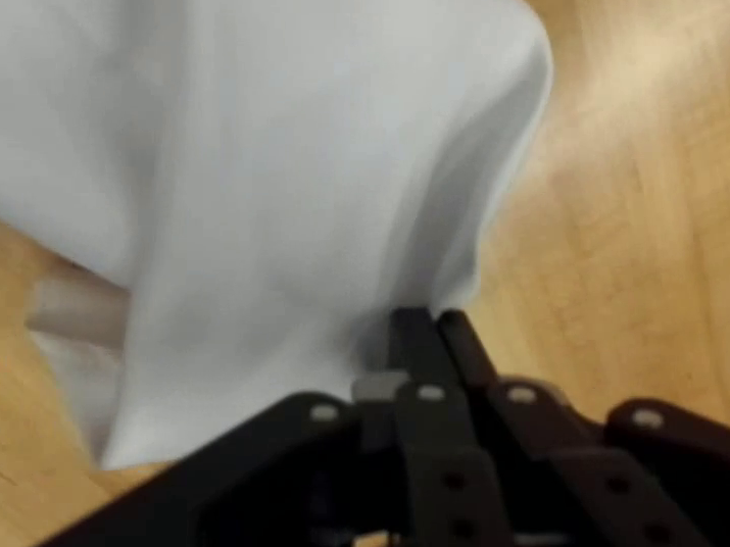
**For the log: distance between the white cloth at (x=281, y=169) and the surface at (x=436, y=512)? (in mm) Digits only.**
112

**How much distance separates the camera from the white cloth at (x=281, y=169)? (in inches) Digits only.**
7.2

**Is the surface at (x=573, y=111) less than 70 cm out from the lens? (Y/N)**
Y

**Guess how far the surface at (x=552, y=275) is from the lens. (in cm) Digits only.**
33.4

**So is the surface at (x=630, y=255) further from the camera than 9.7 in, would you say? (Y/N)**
Y

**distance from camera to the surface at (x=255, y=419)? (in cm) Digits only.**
11.5

